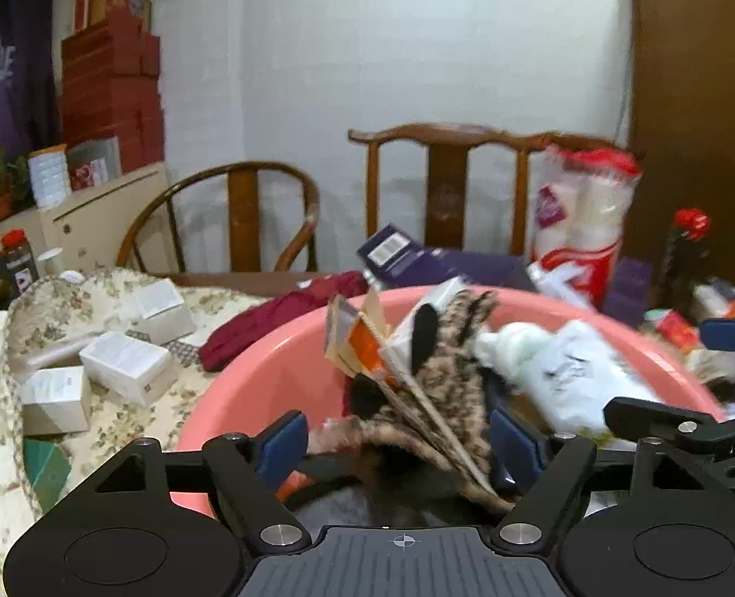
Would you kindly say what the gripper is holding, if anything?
It doesn't appear to be holding anything.

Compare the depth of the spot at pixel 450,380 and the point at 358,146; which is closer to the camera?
The spot at pixel 450,380.

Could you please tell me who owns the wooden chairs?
I can't tell from the photo.

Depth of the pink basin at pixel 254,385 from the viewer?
10.4 in.

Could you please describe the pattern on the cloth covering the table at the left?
It has a floral pattern on a cream-coloured background.

